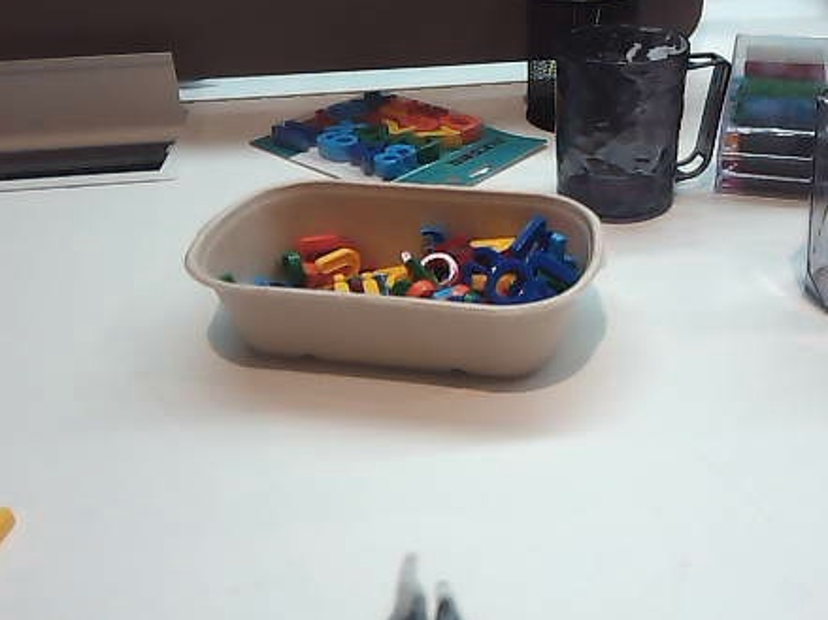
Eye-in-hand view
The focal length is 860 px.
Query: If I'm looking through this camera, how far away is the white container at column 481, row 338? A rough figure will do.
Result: Approximately 14in
